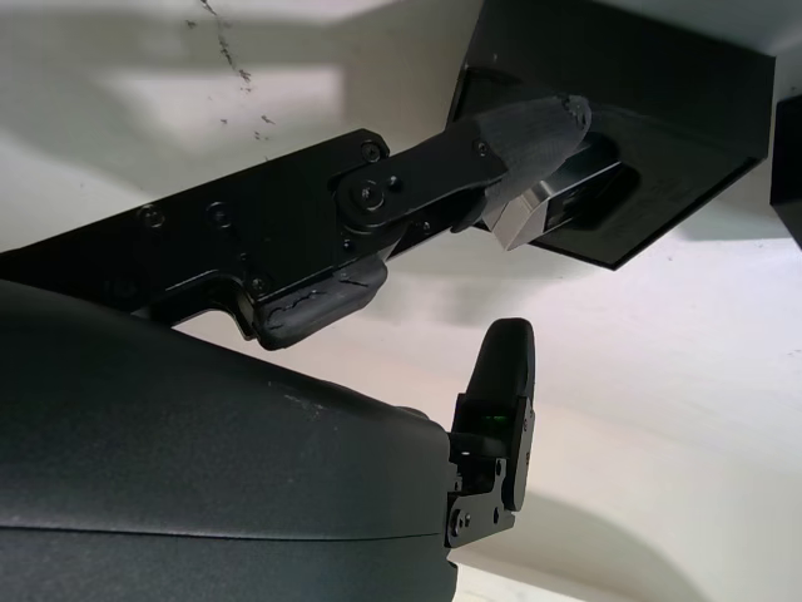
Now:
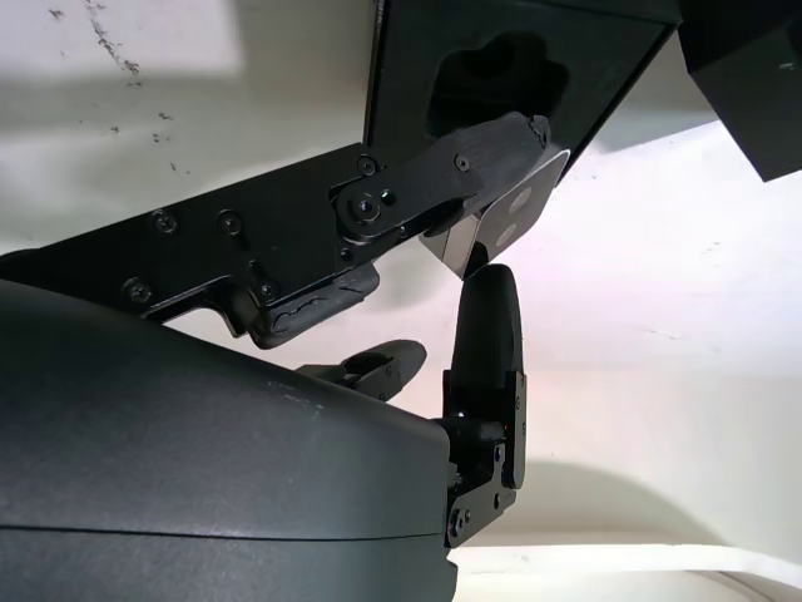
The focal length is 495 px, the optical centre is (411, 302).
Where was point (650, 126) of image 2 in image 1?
[740, 227]
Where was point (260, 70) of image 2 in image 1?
[355, 99]
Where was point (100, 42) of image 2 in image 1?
[222, 51]
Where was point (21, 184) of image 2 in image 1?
[142, 147]
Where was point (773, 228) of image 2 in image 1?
out of view
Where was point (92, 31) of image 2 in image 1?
[217, 42]
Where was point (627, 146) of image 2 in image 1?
[710, 239]
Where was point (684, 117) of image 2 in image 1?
[780, 227]
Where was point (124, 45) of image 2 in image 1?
[242, 57]
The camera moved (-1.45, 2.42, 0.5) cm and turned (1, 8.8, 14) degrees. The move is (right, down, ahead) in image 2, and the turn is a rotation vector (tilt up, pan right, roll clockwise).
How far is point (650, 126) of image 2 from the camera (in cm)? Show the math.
In image 1: (740, 227)
Lens distortion: small
With the camera's turn undone = (740, 227) rotated by (-1, -8.8, -14) degrees = (616, 179)
Disparity in y = 179 - 126 = 53 px
Pixels from centre = 179 - 302 = -123 px
Depth = (focal length × move down - pixels from centre × move ahead) / disparity = (495 × 2.42 - (-123) × 0.5) / 53 = (1197.9 - (-61.5)) / 53 = 1259.4 / 53 = 23.8 cm
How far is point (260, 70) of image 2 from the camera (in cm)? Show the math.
In image 1: (355, 99)
Lens distortion: small
With the camera's turn undone = (355, 99) rotated by (-1, -8.8, -14) degrees = (229, 131)
Disparity in y = 131 - 70 = 61 px
Pixels from centre = 131 - 302 = -171 px
Depth = (focal length × move down - pixels from centre × move ahead) / disparity = (495 × 2.42 - (-171) × 0.5) / 61 = (1197.9 - (-85.5)) / 61 = 1283.4 / 61 = 21.0 cm
